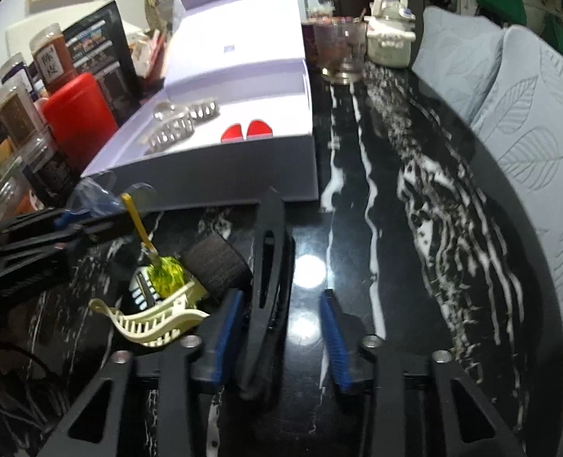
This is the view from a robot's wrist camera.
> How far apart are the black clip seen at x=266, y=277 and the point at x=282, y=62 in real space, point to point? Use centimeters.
Approx. 29.7 centimeters.
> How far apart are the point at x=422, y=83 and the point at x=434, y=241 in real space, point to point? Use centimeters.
Approx. 37.6 centimeters.
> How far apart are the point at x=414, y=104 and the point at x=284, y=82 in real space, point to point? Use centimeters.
Approx. 19.2 centimeters.
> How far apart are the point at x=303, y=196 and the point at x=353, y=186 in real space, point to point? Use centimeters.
Approx. 4.3 centimeters.
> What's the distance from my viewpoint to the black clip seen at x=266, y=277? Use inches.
Approx. 5.1 inches.
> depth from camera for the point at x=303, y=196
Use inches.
Approx. 7.2 inches.
